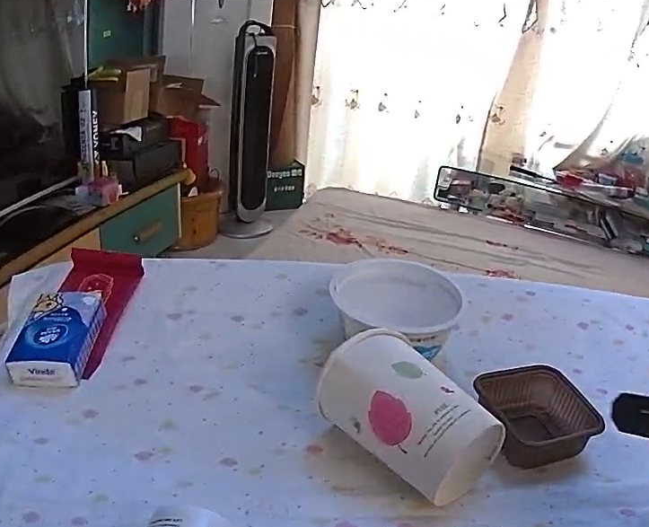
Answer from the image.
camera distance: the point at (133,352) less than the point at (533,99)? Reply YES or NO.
YES.
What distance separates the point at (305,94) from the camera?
2.79 m.
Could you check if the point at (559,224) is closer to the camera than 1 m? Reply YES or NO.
NO.
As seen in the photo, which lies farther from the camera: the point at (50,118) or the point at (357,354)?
The point at (50,118).
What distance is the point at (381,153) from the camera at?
2.85 m.
